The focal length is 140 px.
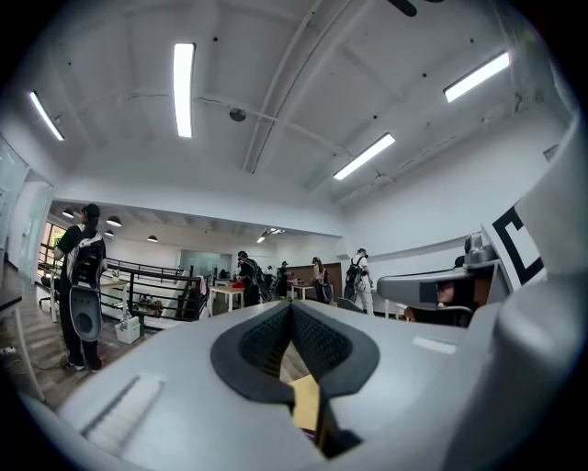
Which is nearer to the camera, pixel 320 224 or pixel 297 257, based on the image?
pixel 320 224

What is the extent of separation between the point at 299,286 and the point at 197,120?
16.216ft

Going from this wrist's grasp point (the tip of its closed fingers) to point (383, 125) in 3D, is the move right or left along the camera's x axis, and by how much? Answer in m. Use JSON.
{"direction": "right", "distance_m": 1.667}

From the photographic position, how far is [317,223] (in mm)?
3703

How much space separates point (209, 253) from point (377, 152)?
6.409 m

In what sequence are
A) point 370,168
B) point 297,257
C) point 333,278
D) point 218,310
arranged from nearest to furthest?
point 370,168 → point 218,310 → point 333,278 → point 297,257

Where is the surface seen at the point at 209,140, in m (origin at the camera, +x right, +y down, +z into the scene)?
(-1.705, -1.957, 2.347)

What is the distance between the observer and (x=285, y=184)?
11.586 feet

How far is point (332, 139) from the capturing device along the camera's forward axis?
2367mm

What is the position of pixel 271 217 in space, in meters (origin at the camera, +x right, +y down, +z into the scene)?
(-0.454, -0.367, 3.113)

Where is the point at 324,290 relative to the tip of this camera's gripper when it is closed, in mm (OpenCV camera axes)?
(996, 1657, 3871)

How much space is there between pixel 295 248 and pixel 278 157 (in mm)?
4053

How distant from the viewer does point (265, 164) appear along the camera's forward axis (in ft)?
9.676

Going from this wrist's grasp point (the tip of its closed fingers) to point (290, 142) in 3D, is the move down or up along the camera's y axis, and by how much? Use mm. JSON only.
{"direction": "up", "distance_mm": 1884}

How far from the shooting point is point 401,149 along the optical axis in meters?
2.262

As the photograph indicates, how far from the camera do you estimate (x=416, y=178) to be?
8.035ft

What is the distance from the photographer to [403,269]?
266.6 centimetres

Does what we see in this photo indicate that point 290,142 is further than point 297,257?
No

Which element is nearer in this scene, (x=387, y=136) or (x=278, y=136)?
(x=387, y=136)

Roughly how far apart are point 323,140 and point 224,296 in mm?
6166

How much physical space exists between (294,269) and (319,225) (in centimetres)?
308.1

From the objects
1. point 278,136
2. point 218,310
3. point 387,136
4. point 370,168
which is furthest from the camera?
point 218,310

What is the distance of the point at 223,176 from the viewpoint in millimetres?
2807

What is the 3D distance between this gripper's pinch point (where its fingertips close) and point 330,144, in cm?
251.1

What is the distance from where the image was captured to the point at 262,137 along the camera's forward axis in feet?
7.732

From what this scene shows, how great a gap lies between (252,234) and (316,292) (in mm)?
3343

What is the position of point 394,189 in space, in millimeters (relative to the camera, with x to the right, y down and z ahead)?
(2569, -1093, 2931)
